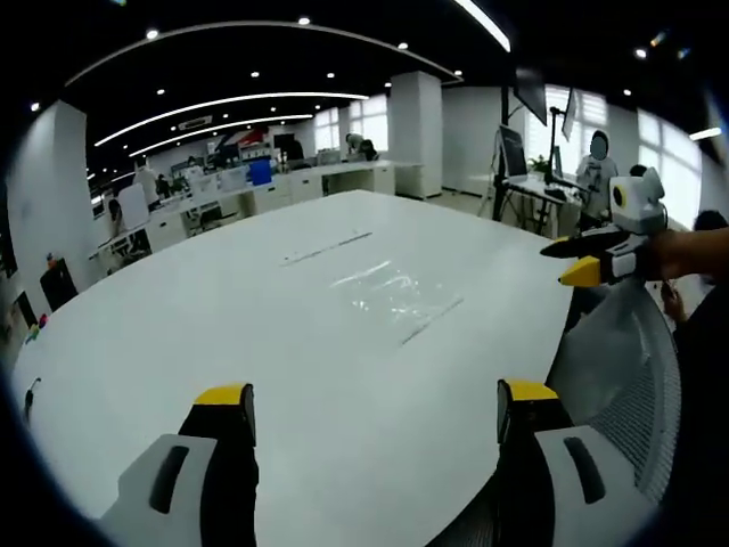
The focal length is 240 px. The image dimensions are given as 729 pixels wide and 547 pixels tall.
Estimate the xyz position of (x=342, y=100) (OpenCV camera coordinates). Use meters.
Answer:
(-0.835, -4.934, 5.529)

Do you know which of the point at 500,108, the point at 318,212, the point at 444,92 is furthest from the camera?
the point at 444,92

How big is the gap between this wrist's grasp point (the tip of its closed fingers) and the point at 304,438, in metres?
0.172

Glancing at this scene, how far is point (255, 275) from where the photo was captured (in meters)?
0.533

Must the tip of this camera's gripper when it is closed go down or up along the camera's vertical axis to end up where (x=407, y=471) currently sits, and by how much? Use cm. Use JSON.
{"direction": "down", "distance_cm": 14.4}

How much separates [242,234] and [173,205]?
201.6cm

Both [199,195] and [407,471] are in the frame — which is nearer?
[407,471]

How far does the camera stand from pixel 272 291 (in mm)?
473

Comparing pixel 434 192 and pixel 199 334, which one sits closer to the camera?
pixel 199 334

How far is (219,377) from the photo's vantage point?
27.6 cm

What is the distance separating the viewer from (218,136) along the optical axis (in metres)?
4.788

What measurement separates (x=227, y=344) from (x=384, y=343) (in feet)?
0.843

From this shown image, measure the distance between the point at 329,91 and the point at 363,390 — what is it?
21.189 feet

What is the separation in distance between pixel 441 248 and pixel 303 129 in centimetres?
735.0

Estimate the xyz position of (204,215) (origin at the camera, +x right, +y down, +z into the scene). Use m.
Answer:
(-2.937, -1.037, 3.415)

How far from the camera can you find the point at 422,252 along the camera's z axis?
0.602m

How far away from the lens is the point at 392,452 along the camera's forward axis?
7.85 inches

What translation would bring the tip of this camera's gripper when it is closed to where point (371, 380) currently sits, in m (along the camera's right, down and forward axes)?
(0.003, 0.083, 0.163)

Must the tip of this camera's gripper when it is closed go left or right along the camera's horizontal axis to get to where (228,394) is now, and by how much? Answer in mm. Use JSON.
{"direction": "left", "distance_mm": 58}

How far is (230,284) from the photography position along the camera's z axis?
1.643ft

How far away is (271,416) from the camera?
235 mm

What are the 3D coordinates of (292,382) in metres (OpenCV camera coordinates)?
(-0.104, 0.140, 0.282)

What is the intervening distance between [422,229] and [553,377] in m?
0.584

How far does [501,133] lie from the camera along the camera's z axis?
748mm

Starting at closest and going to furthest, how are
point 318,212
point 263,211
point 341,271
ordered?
point 341,271 → point 318,212 → point 263,211

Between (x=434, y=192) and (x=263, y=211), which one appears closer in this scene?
(x=263, y=211)

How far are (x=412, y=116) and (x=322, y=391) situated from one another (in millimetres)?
4965
